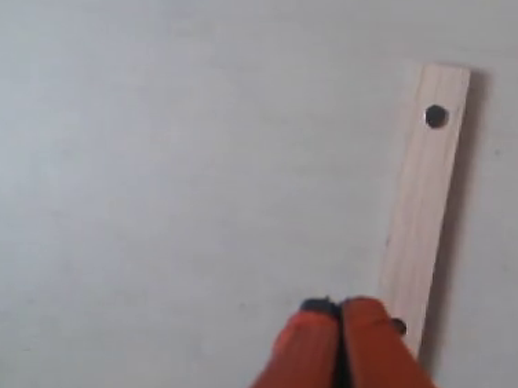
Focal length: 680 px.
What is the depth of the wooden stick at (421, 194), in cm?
23.7
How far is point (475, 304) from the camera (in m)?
0.23
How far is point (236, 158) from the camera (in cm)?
24.5
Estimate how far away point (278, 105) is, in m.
0.24
